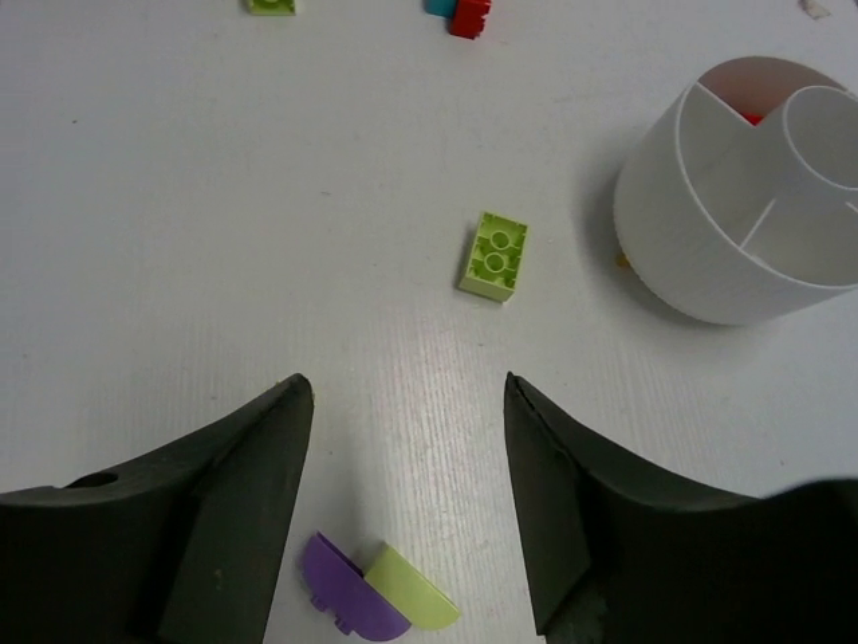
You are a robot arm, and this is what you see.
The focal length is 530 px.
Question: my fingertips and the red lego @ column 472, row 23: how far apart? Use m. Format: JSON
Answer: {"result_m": 0.338}

